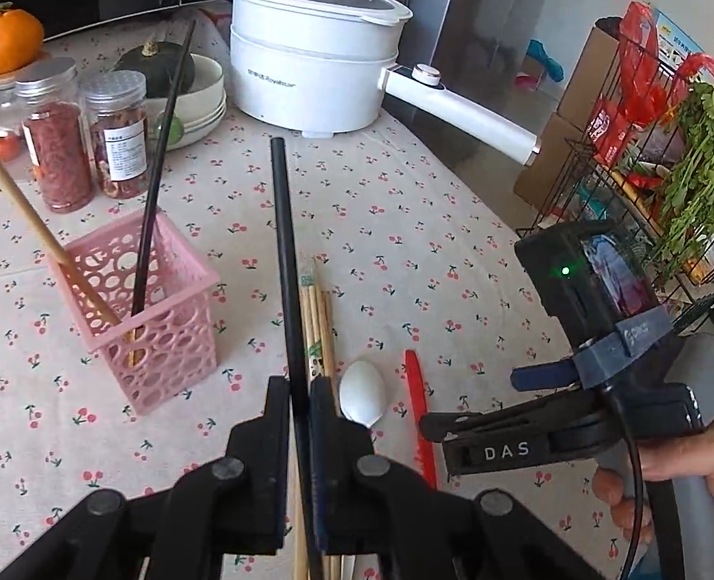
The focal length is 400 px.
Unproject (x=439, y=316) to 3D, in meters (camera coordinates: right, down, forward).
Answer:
(0.070, 0.021, 0.331)

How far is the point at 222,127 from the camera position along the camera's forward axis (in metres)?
0.43

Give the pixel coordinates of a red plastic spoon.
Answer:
(418, 407)

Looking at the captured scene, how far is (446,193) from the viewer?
450 millimetres

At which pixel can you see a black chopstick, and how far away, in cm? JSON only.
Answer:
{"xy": [285, 244], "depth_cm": 14.1}

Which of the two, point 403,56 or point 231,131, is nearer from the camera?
point 231,131

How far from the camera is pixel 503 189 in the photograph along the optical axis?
1.18m

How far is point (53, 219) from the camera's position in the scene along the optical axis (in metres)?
0.28

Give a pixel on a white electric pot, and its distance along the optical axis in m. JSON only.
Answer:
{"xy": [316, 68], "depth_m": 0.382}

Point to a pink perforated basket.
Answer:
(153, 305)

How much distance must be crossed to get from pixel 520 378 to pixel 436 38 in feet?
1.80

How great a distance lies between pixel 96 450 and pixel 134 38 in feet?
1.85

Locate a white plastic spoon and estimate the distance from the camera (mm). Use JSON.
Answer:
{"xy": [363, 394], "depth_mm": 259}

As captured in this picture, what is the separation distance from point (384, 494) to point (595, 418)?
117 mm

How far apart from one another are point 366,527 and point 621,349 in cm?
14.4

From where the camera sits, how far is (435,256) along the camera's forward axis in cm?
37.7

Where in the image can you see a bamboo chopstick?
(9, 187)

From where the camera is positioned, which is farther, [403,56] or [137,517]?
[403,56]

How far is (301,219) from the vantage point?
363 mm

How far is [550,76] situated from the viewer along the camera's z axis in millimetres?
2023

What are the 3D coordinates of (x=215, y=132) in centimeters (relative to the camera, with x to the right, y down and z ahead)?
(-16.0, -18.6, 42.2)

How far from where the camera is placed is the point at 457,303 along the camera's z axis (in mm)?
346
